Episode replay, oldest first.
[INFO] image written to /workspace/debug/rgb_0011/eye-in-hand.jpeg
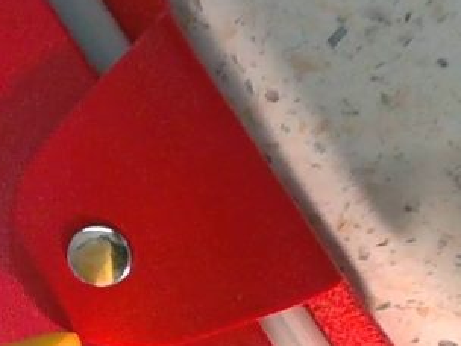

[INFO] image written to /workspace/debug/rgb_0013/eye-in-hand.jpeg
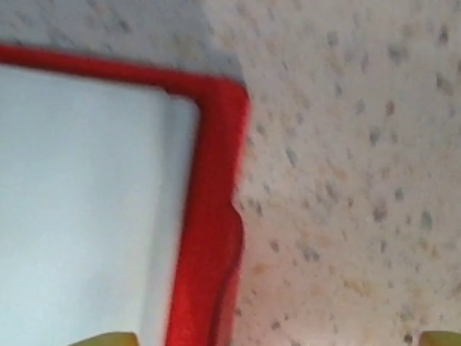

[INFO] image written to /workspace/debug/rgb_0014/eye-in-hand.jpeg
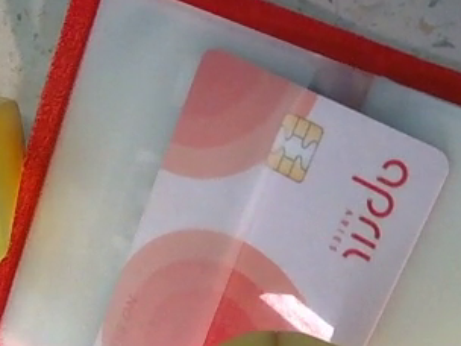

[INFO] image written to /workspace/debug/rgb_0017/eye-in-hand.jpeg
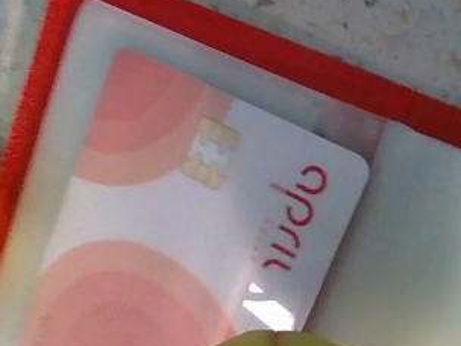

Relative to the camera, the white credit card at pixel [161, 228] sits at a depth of 11.0 centimetres.
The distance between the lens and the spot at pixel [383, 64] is 9.9 centimetres.
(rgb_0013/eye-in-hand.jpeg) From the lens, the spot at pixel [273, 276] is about 13.8 centimetres away.
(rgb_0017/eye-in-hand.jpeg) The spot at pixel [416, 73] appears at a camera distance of 9.7 centimetres.
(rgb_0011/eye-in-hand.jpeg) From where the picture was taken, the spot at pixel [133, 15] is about 9.2 centimetres away.
